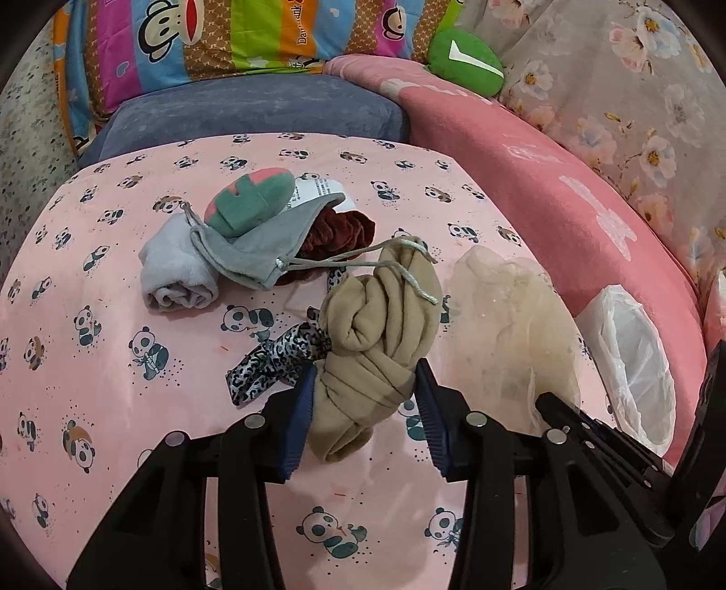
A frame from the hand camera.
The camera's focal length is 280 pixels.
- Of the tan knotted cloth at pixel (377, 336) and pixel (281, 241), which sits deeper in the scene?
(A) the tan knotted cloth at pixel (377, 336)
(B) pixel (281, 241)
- (B)
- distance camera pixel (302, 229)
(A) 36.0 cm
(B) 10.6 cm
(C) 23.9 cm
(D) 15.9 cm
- (D)
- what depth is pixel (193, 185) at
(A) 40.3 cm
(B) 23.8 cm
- (B)
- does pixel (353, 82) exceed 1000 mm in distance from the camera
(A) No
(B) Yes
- (A)
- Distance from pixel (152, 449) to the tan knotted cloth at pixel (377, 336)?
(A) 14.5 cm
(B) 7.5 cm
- (A)
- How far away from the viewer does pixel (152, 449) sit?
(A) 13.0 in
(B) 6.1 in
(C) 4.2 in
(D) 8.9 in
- (C)
